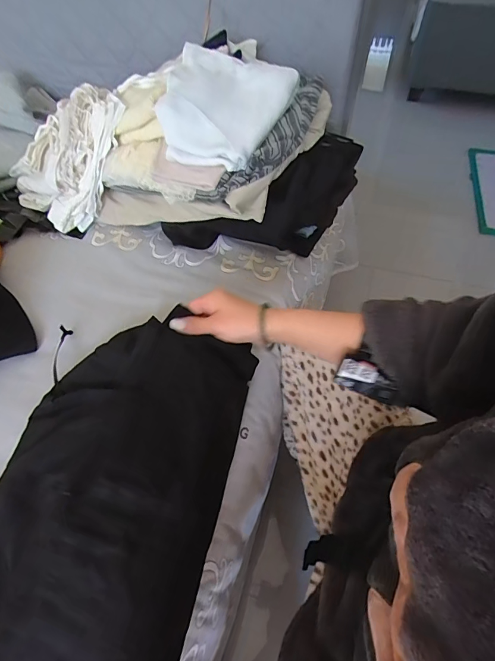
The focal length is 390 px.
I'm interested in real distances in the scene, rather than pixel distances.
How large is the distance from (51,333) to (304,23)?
78.1cm

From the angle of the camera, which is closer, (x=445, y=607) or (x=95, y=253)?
(x=445, y=607)

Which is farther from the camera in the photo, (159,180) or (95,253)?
(95,253)

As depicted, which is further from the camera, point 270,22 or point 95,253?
point 270,22

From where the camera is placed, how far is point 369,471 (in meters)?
0.466

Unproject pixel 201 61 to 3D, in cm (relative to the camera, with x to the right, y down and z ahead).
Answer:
(-7.5, -44.2, 63.6)

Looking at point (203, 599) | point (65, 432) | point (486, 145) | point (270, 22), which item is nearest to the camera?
point (203, 599)

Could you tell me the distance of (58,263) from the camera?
0.725 m

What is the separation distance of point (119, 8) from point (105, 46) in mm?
105

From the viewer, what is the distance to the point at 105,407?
51.2cm

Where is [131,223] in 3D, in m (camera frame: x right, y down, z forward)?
(-0.228, -0.211, 0.763)

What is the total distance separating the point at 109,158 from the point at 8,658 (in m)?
0.714

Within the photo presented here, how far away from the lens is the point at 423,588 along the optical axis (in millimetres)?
222

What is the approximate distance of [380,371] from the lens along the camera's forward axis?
0.411 metres

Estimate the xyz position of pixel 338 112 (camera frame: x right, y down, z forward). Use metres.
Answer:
(0.259, -0.623, 1.103)

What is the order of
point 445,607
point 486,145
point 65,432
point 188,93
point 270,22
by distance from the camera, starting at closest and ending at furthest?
point 445,607 < point 65,432 < point 188,93 < point 270,22 < point 486,145

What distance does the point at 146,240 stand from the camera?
75.8 cm

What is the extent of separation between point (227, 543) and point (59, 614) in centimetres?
22.8

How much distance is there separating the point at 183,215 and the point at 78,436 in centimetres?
38.2

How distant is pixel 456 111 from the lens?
1968 millimetres

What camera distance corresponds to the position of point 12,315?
0.637m

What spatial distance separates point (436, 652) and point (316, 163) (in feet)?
2.095

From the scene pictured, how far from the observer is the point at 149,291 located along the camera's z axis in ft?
2.208
